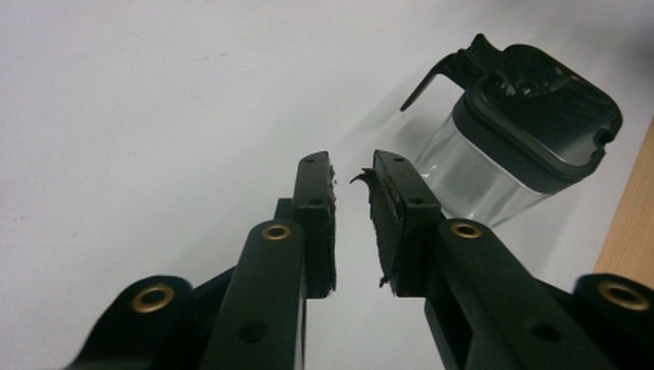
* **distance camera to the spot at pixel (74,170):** 0.208 meters
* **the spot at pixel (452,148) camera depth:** 0.202 meters
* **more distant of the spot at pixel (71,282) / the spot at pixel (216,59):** The spot at pixel (216,59)
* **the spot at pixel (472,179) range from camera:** 0.201 meters
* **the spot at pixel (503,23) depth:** 0.354 meters
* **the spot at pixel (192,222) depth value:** 0.206 meters
